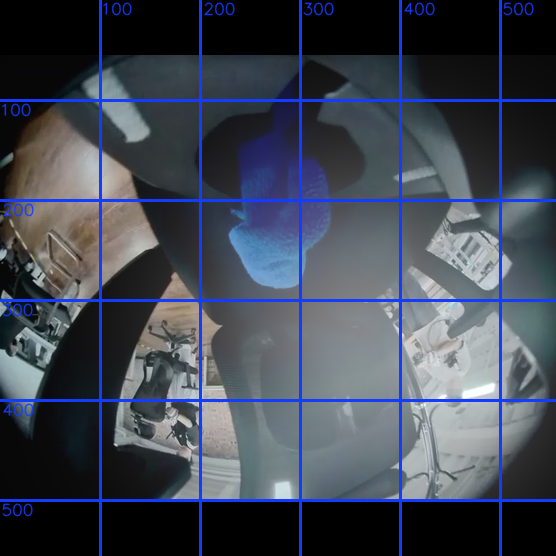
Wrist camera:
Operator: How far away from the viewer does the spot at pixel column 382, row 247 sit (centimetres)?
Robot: 20.1 cm
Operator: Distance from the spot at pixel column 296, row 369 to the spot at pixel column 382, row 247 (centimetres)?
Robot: 28.3 cm
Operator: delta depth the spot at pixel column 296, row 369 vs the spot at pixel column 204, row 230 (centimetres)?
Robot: 10.9 cm
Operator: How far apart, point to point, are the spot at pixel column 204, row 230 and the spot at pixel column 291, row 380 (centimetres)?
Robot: 27.4 cm
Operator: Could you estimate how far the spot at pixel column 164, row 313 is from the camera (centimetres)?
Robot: 106.0 cm
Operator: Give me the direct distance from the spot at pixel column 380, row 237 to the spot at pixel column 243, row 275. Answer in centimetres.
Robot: 23.0 cm
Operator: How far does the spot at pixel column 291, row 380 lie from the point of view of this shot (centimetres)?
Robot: 21.0 cm
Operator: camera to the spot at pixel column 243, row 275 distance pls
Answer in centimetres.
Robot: 18.0 cm
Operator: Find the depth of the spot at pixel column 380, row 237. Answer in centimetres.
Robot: 18.1 cm
